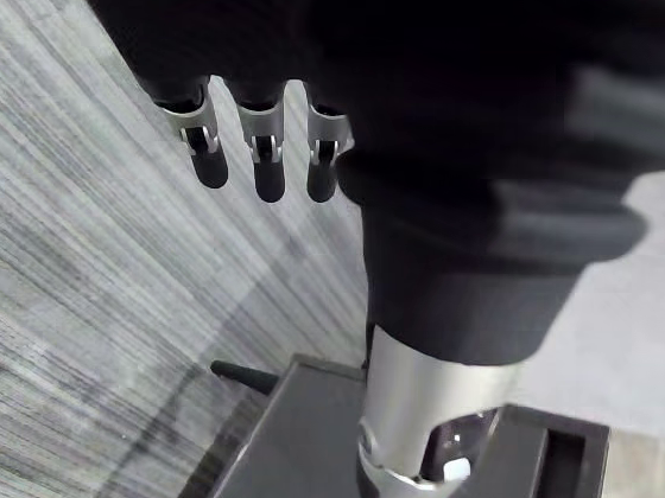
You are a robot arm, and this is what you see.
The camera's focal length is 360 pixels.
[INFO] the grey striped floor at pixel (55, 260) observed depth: 546 millimeters
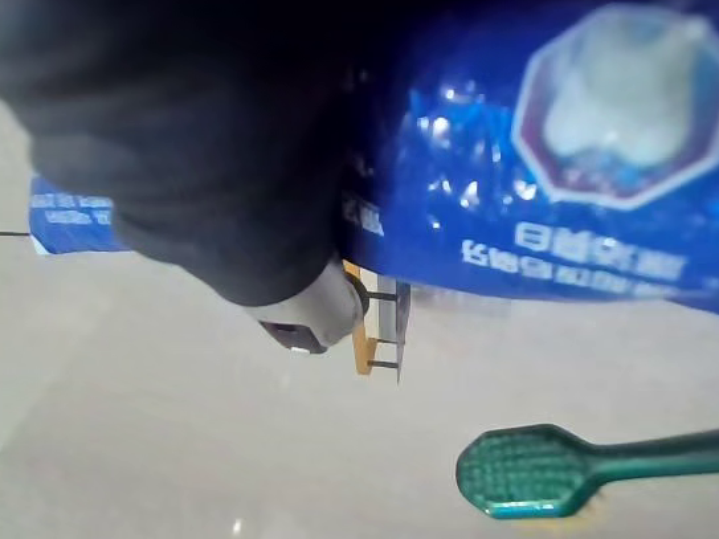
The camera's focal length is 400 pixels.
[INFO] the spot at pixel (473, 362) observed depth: 556 millimeters
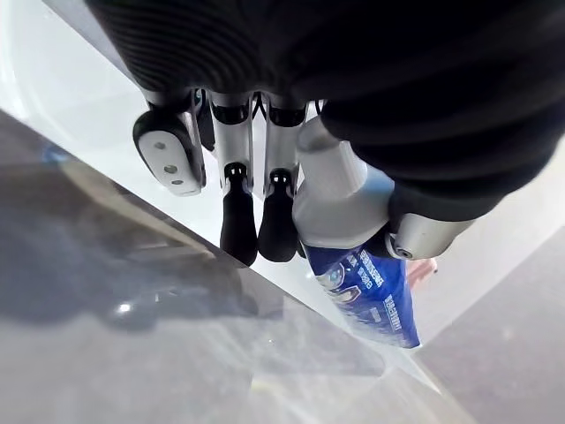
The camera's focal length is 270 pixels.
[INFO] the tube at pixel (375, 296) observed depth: 137 millimeters
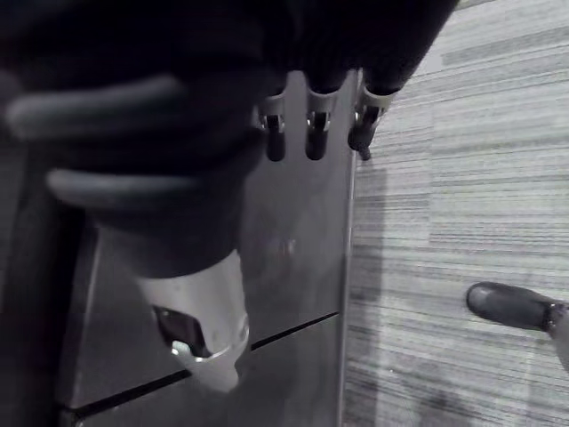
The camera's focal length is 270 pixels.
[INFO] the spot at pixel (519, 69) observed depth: 554 millimeters
